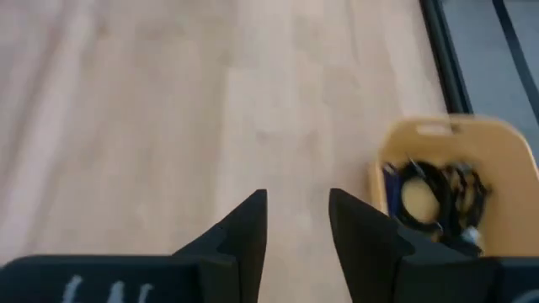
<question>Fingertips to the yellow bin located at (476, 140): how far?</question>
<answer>10.8 inches</answer>
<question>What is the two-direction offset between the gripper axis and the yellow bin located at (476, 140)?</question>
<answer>right by 8.2 inches, then down by 1.3 inches</answer>
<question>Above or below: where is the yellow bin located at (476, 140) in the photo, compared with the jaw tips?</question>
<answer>above</answer>
